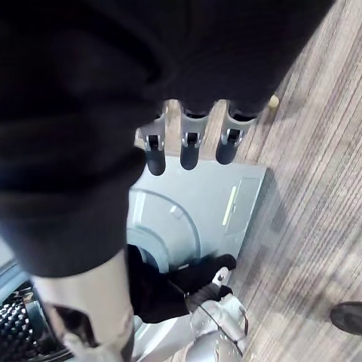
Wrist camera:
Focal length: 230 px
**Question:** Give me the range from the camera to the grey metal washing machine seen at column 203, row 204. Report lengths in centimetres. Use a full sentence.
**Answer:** Measured from the camera, the grey metal washing machine seen at column 203, row 204 is 42.9 cm away.

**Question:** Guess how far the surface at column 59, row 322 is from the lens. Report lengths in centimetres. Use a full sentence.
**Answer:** The depth of the surface at column 59, row 322 is 10.8 cm.

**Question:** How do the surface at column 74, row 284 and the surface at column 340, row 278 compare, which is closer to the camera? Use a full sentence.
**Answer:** Comparing the surface at column 74, row 284 with the surface at column 340, row 278, the nearer to the camera is the surface at column 74, row 284.

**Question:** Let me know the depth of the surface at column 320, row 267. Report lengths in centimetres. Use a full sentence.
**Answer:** Seen from the camera, the surface at column 320, row 267 lies at a depth of 49.6 cm.

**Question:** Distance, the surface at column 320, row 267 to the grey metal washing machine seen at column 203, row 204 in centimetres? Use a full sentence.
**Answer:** The distance from the surface at column 320, row 267 to the grey metal washing machine seen at column 203, row 204 is 31.8 cm.

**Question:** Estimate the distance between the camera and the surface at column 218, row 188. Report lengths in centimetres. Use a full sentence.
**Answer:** Measured from the camera, the surface at column 218, row 188 is 44.5 cm away.

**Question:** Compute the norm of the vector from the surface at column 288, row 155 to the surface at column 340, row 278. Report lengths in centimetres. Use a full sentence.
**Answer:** The 3D distance between the surface at column 288, row 155 and the surface at column 340, row 278 comes to 29.3 cm.

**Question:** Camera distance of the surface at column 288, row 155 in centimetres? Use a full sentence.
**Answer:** The surface at column 288, row 155 lies at roughly 53.9 cm from the camera.

